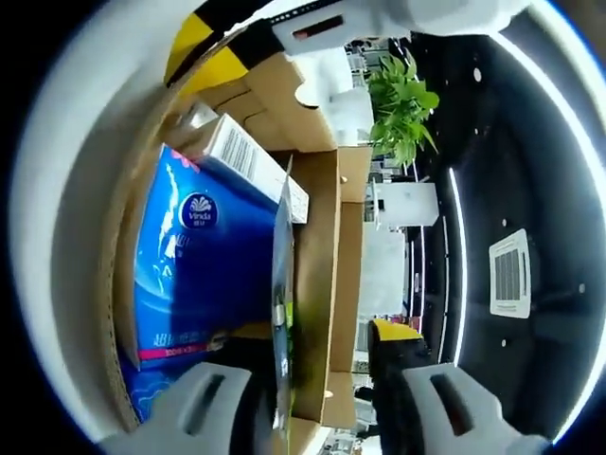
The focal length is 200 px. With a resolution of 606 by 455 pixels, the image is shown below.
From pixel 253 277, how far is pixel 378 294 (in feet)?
3.228

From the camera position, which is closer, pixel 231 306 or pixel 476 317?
pixel 231 306

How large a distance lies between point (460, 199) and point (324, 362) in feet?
13.373

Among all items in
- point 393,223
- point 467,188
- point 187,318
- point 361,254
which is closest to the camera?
point 187,318

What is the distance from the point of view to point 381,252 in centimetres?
103.1

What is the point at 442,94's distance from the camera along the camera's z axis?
2906mm

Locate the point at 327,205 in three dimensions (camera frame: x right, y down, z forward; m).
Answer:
(0.011, -0.024, 0.187)

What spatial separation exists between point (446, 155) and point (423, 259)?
2685 millimetres

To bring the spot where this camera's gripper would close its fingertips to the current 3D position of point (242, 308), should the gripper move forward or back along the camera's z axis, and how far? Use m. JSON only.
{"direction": "back", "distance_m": 0.024}

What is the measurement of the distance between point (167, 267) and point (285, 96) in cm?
14.2

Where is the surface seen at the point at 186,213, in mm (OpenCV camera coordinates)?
(-56, -7, 72)

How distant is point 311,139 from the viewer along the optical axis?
184mm

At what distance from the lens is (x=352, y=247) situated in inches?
12.85

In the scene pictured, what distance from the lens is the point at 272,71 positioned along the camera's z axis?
10.5 cm

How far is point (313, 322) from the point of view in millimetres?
160

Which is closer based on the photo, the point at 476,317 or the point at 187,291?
the point at 187,291

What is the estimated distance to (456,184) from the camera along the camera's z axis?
3.143 meters

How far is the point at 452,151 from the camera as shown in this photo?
10.393 feet

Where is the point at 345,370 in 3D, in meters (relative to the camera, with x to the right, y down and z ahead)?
(0.048, 0.229, 0.268)

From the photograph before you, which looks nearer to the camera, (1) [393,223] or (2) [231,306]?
(2) [231,306]

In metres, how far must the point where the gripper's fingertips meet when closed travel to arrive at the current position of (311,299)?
0.041

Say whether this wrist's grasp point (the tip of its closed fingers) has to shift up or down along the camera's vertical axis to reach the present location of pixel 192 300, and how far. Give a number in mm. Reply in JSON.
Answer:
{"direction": "up", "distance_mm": 24}

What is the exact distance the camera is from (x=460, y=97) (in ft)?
7.468

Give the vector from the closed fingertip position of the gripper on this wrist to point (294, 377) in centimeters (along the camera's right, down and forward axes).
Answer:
(-3.1, 8.0, 1.9)

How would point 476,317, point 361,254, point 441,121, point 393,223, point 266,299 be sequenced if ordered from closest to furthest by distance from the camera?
point 266,299, point 361,254, point 476,317, point 441,121, point 393,223

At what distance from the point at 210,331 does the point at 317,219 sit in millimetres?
132

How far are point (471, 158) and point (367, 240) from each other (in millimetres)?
3096
